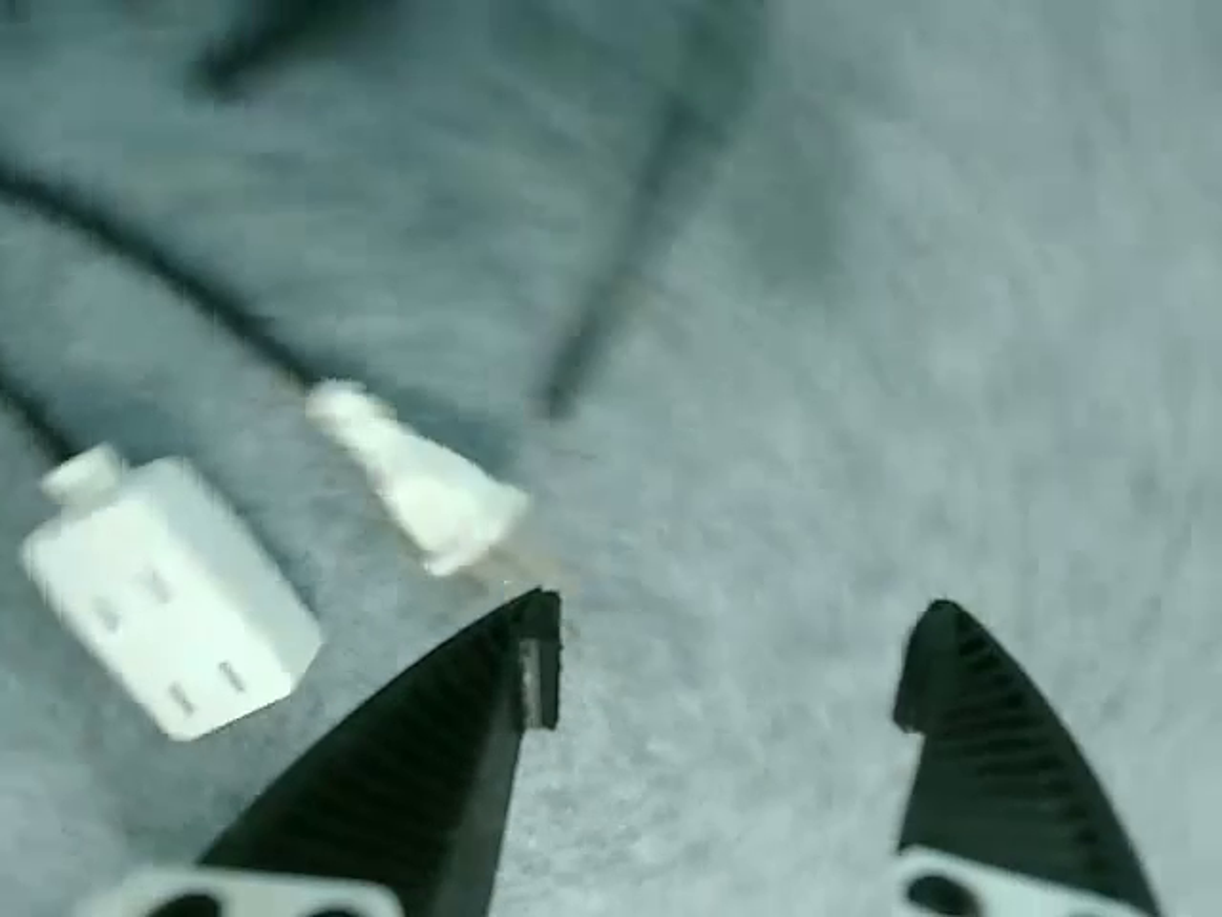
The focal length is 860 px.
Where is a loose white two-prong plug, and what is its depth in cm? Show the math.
Position in the image: (424, 493)
Edges: (321, 431), (557, 584)
Apparent span = sqrt((557 - 321)^2 + (584 - 431)^2) = 281 px
Real span ≈ 5.5 cm
Distance from the camera = focal length * real span / apparent span = 860 * 5.5 / 281 = 16.8 cm
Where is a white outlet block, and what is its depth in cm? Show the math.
Position in the image: (168, 598)
Edges: (62, 465), (268, 706)
Apparent span = sqrt((268 - 62)^2 + (706 - 465)^2) = 317 px
Real span ≈ 5.9 cm
Distance from the camera = focal length * real span / apparent span = 860 * 5.9 / 317 = 16.0 cm
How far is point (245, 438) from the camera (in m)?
0.16
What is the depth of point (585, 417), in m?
0.16
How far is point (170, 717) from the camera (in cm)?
17.2
